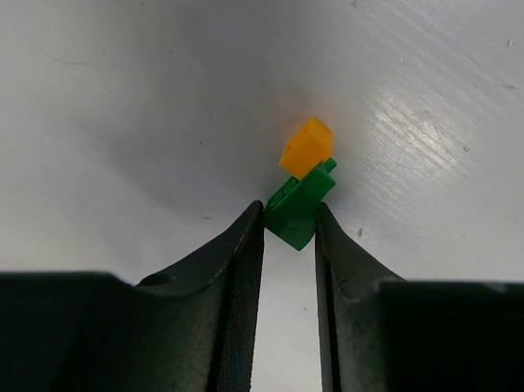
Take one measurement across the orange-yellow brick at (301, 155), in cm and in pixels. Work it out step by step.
Actual size ≈ 2.1 cm
Opposite edges: (287, 170), (329, 129)
Size in pixels = √((329 - 287)² + (170 - 129)²) = 59 px
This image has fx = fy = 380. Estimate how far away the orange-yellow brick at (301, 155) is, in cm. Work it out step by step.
Depth = focal length · actual size / size in pixels = 380 · 2.1 / 59 = 13.5 cm
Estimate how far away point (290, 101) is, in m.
0.132
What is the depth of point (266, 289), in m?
0.174
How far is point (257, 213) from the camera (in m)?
0.130
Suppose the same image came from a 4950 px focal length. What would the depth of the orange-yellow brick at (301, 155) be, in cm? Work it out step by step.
Depth = focal length · actual size / size in pixels = 4950 · 2.1 / 59 = 176.2 cm
